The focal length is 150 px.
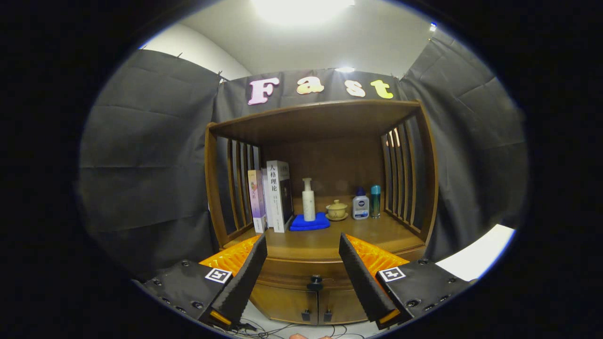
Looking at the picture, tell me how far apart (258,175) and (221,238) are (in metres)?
0.25

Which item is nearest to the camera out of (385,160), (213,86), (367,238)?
(367,238)

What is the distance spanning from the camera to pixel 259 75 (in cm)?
100.1

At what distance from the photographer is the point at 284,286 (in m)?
0.29

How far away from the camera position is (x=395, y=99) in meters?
0.96

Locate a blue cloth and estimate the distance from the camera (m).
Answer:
(304,225), 0.476 m

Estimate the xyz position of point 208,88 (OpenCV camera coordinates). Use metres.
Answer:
(-0.781, -0.811, 0.866)

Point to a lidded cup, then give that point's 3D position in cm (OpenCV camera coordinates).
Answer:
(337, 210), at (11.5, 14.1, 53.2)

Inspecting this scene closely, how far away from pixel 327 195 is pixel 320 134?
0.28 m

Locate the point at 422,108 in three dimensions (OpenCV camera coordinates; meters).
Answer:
(0.274, -0.178, 0.244)

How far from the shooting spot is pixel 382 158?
1.924ft

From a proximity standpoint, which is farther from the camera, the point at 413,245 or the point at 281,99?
the point at 281,99

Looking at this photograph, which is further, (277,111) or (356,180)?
(356,180)

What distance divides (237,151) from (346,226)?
46.2 cm

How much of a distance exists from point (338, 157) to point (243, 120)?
1.370 ft

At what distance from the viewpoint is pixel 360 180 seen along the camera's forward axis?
0.61 metres

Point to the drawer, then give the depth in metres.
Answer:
[306,273], 0.285 metres

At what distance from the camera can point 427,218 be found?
0.852ft

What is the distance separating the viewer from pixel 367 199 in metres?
0.52

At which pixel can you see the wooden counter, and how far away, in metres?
[330, 240], 0.386 metres

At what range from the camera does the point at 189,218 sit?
0.68 meters
